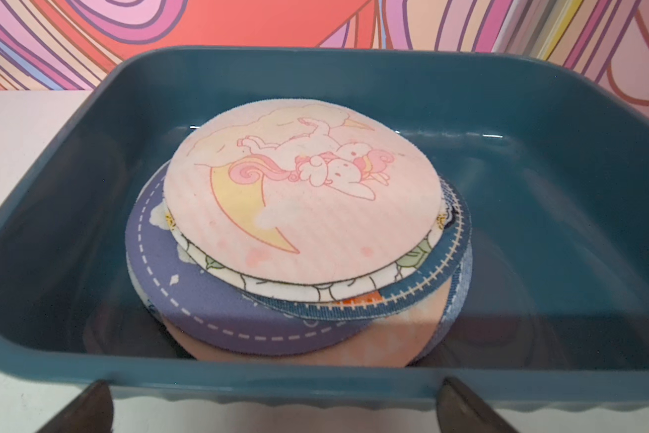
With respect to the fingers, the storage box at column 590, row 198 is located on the right.
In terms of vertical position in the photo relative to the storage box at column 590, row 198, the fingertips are further down.
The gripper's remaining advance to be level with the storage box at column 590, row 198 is 6.0 inches.
